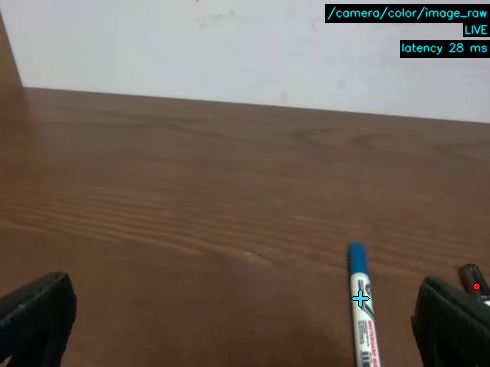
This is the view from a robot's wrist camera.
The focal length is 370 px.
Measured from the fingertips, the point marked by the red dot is 279 millimeters away.
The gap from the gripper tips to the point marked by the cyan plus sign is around 212 millimeters.
